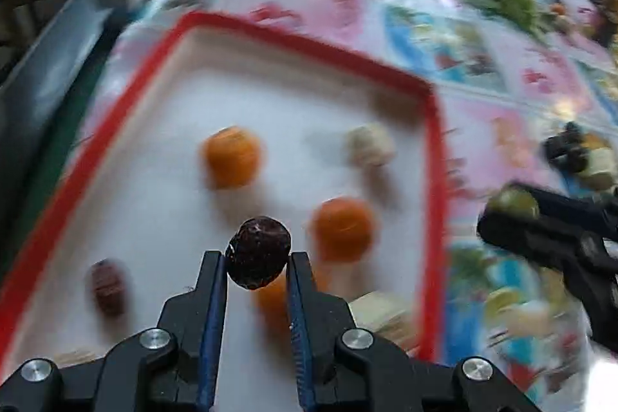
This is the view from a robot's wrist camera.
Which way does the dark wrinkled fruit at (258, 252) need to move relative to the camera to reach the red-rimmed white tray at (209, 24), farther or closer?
farther
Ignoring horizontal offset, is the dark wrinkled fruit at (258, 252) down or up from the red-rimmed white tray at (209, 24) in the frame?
down
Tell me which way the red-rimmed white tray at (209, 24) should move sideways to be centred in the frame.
right
